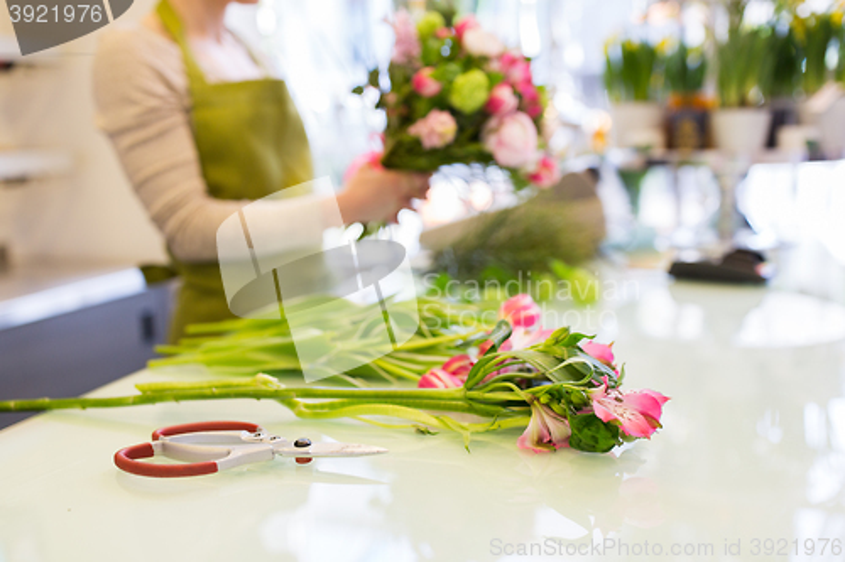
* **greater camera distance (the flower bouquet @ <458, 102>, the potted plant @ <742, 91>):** the potted plant
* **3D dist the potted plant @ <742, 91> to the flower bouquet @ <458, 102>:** 0.81 m
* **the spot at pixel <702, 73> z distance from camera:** 1.94 m
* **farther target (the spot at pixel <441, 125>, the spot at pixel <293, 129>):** the spot at pixel <293, 129>
